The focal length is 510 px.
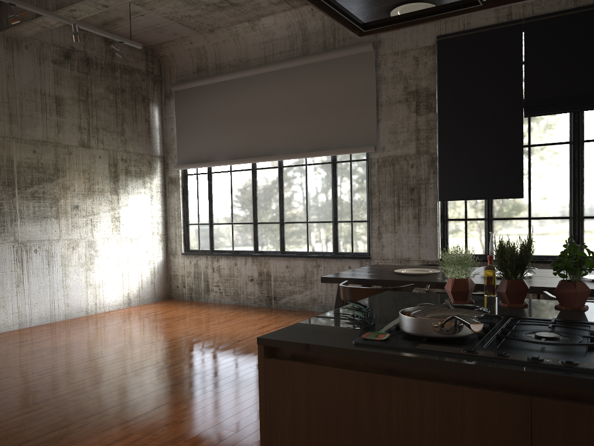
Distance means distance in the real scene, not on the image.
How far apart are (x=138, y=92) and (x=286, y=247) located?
4.37 m

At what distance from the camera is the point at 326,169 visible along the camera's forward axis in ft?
29.8

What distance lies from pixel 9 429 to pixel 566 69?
7690 millimetres

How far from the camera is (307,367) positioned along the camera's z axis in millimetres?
1718

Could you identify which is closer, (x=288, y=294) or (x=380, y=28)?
(x=380, y=28)

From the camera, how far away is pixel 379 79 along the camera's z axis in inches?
330

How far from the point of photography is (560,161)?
718 centimetres

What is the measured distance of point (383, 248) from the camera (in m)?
8.49

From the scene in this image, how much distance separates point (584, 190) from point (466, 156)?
1655 mm

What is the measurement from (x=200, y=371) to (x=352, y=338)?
4273mm

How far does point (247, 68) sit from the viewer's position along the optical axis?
377 inches

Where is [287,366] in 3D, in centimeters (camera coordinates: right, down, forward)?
(-3, 43, 176)

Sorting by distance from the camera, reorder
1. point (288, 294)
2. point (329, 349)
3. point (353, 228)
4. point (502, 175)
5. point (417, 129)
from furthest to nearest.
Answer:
point (288, 294) → point (353, 228) → point (417, 129) → point (502, 175) → point (329, 349)

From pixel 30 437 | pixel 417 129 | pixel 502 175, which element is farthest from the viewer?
pixel 417 129

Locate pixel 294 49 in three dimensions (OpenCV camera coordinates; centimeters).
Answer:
(-4, -340, 918)

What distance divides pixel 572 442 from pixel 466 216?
687 centimetres

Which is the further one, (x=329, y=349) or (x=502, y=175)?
(x=502, y=175)

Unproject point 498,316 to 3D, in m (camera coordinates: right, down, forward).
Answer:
(0.81, 0.31, 2.06)

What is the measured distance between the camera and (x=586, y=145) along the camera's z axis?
6997 millimetres

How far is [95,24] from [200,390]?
24.2ft

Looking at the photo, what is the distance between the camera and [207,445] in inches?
151

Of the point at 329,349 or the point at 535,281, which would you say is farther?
the point at 535,281

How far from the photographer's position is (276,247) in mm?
9710
